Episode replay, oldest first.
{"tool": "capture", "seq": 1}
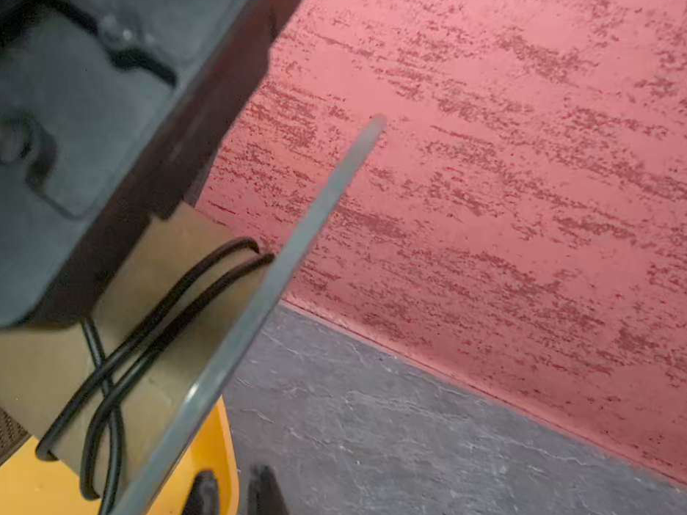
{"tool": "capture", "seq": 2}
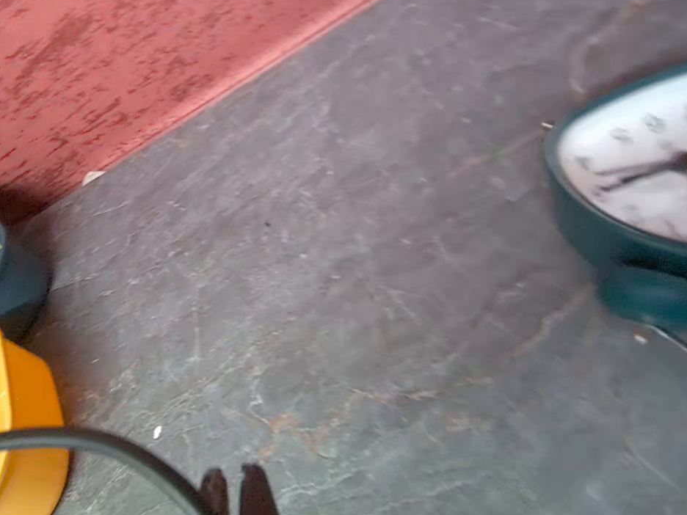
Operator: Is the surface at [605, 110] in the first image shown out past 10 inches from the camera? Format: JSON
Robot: {"result": true}
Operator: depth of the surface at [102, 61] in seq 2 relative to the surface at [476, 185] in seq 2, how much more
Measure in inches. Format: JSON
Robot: {"result_in": 4.5}
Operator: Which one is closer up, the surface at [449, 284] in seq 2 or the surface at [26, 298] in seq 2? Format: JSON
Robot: {"result": "surface at [449, 284] in seq 2"}
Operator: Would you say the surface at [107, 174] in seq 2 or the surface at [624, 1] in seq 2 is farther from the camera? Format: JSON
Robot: {"result": "surface at [107, 174] in seq 2"}
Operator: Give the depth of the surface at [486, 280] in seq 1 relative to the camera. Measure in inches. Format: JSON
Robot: {"result_in": 22.6}
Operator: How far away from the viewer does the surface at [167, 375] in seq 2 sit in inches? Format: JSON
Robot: {"result_in": 13.5}
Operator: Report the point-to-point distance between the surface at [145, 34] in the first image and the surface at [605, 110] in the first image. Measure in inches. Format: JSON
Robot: {"result_in": 19.8}
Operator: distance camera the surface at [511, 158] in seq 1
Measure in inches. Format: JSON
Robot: {"result_in": 20.1}
